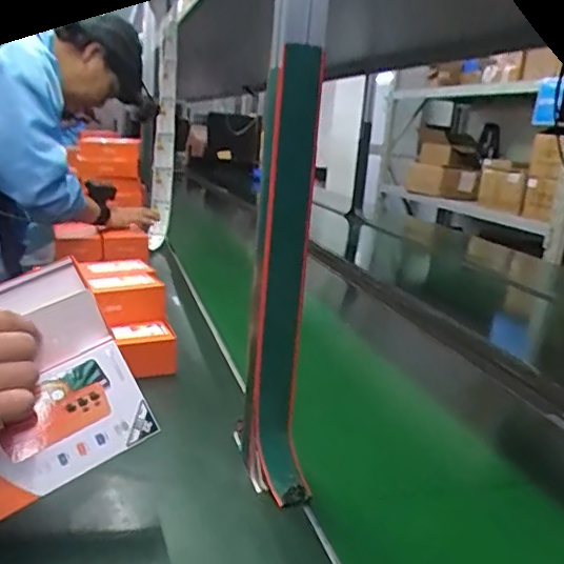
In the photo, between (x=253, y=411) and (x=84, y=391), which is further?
(x=253, y=411)

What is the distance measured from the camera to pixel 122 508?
1.886ft

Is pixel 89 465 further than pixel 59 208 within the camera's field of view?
No

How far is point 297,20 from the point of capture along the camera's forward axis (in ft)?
1.85

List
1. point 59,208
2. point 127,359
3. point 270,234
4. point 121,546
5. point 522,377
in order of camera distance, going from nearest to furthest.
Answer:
1. point 121,546
2. point 270,234
3. point 127,359
4. point 522,377
5. point 59,208

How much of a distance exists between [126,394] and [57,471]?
87 mm

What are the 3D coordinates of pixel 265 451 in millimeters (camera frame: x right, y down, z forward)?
(-17, 177, 631)

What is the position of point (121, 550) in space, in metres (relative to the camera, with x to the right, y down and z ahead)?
(-0.138, 0.232, 0.522)

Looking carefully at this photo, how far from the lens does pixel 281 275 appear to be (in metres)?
0.62

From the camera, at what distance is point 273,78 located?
1.908 feet

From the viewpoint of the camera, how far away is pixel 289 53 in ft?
1.82

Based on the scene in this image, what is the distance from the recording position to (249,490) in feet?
2.03

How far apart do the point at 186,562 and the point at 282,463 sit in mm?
141

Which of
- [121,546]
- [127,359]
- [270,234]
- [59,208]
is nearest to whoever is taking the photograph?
[121,546]

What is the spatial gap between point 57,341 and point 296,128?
12.11 inches

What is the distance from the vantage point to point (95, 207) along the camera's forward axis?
1.36 meters

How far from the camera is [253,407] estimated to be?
65.3 centimetres

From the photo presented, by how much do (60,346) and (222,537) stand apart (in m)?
0.24

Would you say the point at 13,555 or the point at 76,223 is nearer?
the point at 13,555

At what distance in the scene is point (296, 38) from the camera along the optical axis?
0.57m

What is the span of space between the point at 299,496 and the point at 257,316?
0.18 m

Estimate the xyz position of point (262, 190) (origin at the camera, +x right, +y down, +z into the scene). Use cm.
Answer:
(-1.9, -9.0, 59.8)

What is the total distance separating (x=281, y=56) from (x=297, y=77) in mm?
33
